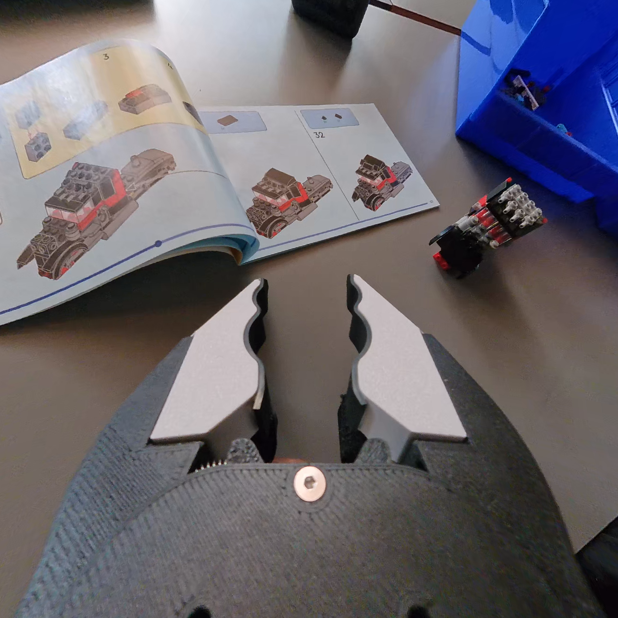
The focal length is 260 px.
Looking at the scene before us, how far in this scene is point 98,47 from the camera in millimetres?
136

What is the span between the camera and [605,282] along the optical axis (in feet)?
0.956

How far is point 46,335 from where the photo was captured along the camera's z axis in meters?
0.119

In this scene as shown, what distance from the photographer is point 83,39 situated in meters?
0.177

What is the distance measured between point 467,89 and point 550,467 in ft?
1.260

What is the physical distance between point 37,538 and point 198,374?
0.099 m

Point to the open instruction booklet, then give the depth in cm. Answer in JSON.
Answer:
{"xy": [167, 167], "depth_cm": 12.6}

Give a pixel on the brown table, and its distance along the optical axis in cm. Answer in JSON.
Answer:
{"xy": [502, 335], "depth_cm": 21.3}

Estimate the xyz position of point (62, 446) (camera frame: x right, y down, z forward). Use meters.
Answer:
(-0.104, 0.058, 0.109)

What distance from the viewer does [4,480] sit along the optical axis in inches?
3.95

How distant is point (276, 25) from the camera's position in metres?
0.253

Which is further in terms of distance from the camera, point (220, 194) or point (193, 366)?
point (220, 194)

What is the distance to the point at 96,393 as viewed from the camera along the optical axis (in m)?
0.118

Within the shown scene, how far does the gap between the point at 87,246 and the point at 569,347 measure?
0.364 m

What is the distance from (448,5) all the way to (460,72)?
200 millimetres

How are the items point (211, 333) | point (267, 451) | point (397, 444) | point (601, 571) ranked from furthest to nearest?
point (601, 571), point (267, 451), point (211, 333), point (397, 444)

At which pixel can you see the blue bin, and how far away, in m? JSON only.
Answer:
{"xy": [535, 150], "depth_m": 0.269}

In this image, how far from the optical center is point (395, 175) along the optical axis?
0.235 meters

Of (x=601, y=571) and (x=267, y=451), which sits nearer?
(x=267, y=451)

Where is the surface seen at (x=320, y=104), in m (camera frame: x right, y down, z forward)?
(0.011, -0.185, 0.235)
